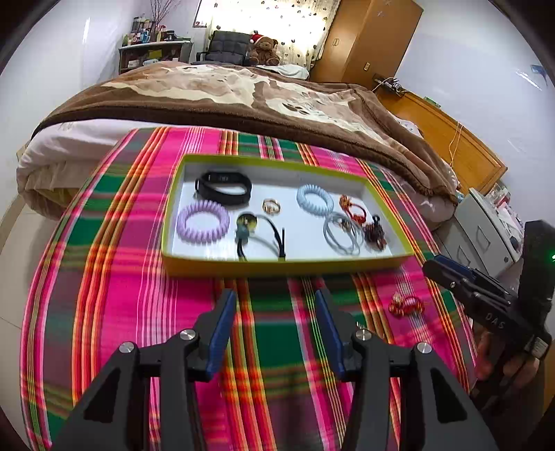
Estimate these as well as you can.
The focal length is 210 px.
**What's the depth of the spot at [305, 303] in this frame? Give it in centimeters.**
Roughly 19 cm

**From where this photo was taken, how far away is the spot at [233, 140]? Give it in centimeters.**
Roughly 33 cm

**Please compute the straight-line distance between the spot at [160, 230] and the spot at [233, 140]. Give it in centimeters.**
Roughly 22 cm

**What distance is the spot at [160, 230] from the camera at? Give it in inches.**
Roughly 7 in

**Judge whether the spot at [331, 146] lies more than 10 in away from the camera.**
Yes

